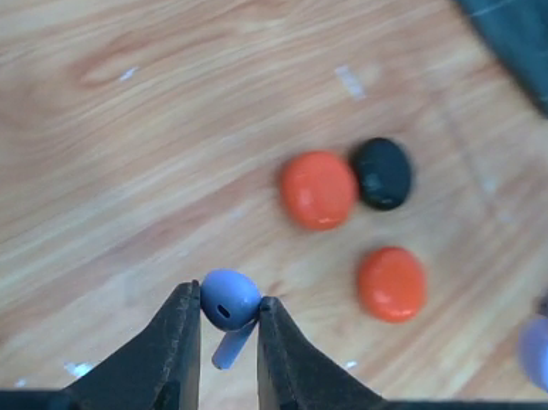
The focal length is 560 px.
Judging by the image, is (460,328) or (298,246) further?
(460,328)

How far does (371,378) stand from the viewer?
0.353 metres

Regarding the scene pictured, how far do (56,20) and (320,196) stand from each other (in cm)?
17.5

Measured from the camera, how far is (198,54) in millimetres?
328

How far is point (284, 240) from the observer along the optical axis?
337mm

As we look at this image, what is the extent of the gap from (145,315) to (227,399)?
6.6 centimetres

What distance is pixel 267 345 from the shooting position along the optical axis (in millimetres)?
104

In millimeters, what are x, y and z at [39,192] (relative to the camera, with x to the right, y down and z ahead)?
(-116, -6, 266)

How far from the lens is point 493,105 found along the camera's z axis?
46.7 centimetres

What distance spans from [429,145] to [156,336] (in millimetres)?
350

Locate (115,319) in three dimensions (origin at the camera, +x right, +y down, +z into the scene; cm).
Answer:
(-8.0, 5.8, 27.4)

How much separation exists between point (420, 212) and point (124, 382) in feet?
1.135

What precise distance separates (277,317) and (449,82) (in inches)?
14.51

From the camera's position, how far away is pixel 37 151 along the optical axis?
269 millimetres

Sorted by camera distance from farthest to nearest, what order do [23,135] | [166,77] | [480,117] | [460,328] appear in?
1. [480,117]
2. [460,328]
3. [166,77]
4. [23,135]

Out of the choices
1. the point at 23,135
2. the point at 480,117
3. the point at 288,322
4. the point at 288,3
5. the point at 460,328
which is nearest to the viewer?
the point at 288,322

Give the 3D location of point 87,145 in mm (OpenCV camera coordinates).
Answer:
(-97, -31, 283)

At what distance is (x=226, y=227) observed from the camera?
317mm

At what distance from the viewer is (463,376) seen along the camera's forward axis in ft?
1.300

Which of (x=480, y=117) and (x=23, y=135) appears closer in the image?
(x=23, y=135)

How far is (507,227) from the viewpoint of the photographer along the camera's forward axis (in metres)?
0.449

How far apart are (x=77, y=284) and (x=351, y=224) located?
0.590 feet
